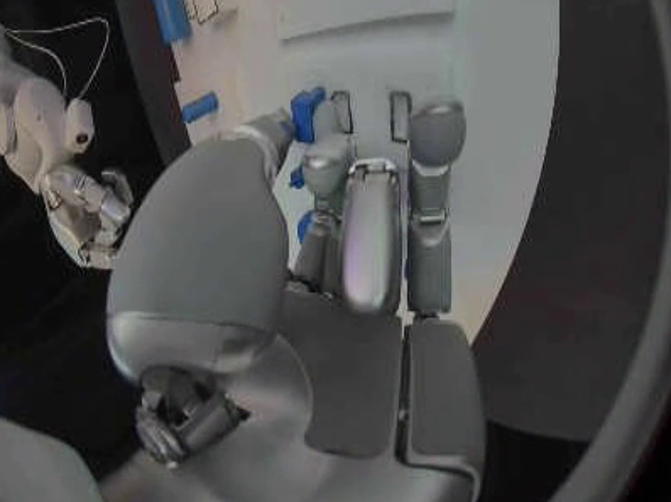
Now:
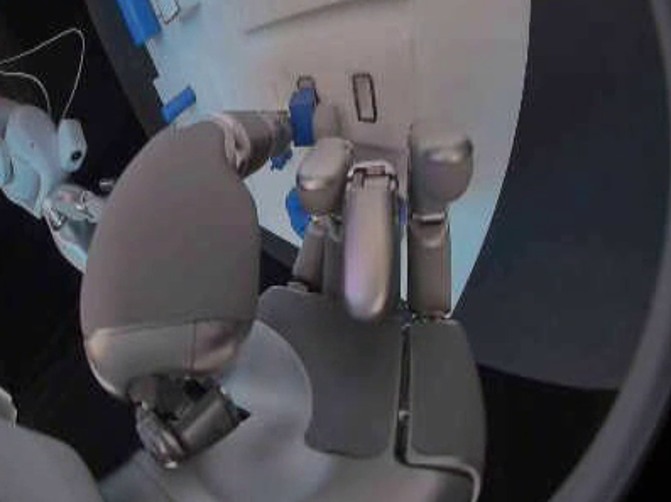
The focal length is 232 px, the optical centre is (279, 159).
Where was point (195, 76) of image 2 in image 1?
[220, 82]
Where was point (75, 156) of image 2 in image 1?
[81, 139]
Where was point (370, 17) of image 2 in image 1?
[413, 38]
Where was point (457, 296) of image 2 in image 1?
[468, 339]
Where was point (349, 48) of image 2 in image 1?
[389, 66]
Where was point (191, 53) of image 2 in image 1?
[221, 57]
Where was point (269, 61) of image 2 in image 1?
[304, 73]
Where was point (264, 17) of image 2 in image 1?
[306, 26]
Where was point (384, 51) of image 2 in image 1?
[424, 72]
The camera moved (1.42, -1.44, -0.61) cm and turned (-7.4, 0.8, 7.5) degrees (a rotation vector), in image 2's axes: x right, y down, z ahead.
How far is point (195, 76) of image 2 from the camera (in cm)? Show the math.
Match in image 1: (220, 82)
Lens distortion: too large to triangulate
Depth by eye ≈ 22.0 cm
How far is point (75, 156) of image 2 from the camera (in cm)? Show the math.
Match in image 1: (81, 139)
Lens distortion: too large to triangulate
Depth by eye ≈ 23.7 cm
